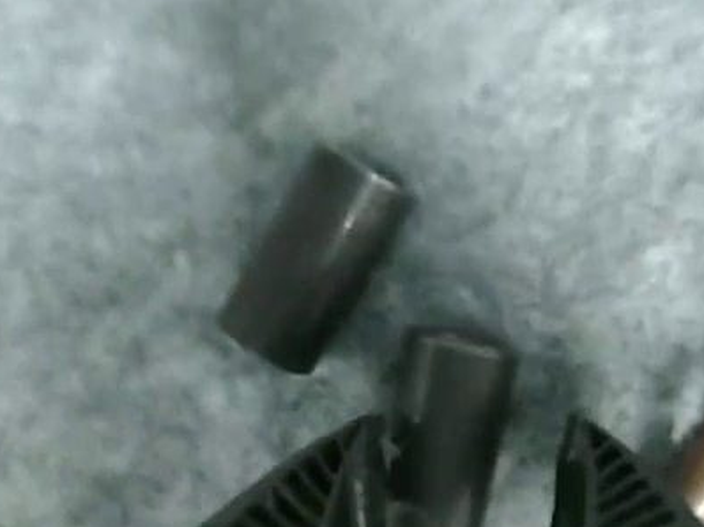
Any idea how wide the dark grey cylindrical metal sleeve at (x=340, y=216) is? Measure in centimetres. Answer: 1.8cm.
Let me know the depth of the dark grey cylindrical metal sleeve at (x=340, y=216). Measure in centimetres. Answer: 12.0cm.
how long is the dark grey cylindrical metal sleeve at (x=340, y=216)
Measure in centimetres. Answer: 3.3cm.
